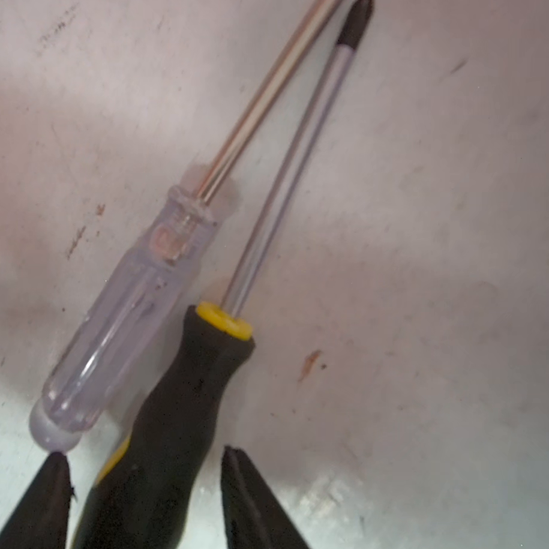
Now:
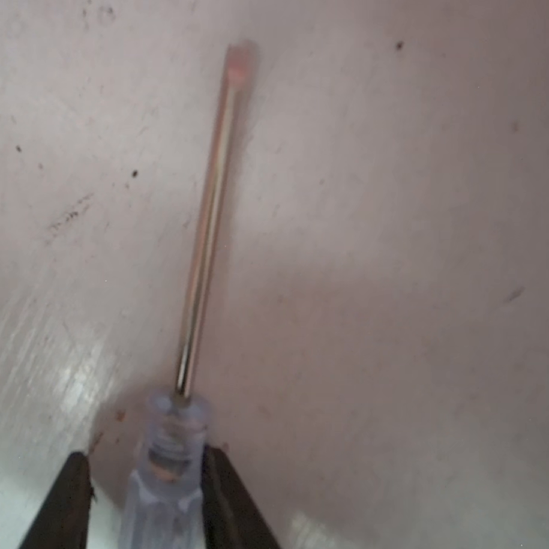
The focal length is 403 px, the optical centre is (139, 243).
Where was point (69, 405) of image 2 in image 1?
[56, 203]
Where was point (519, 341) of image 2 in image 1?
[463, 110]
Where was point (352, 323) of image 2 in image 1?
[308, 105]
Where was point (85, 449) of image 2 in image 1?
[69, 243]
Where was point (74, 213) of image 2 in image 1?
[62, 23]
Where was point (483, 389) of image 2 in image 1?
[430, 160]
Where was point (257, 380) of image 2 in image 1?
[222, 167]
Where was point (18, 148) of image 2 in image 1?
out of view
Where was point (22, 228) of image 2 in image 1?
[17, 42]
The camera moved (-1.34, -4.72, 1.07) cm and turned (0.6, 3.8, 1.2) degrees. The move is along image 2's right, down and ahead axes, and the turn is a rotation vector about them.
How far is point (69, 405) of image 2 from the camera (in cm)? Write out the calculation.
Same point in image 1: (56, 203)
Lens distortion: small, but non-square pixels can throw off triangulation
Estimated depth ≈ 10.2 cm
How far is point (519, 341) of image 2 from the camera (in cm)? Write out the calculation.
Same point in image 1: (463, 110)
Lens distortion: small, but non-square pixels can throw off triangulation
Estimated depth ≈ 8.3 cm
